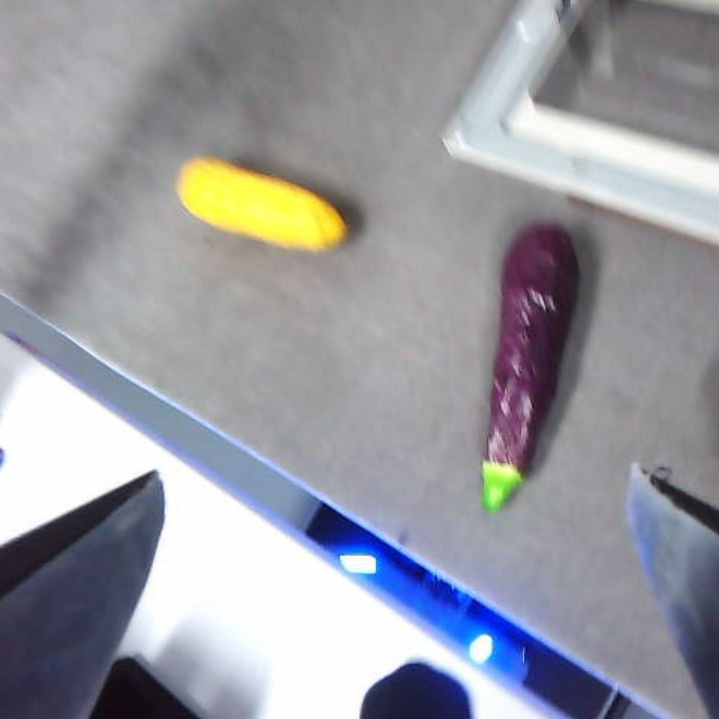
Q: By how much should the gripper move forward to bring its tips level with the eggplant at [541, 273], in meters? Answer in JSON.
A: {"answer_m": 0.252}
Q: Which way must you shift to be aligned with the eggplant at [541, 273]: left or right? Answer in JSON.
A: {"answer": "right"}
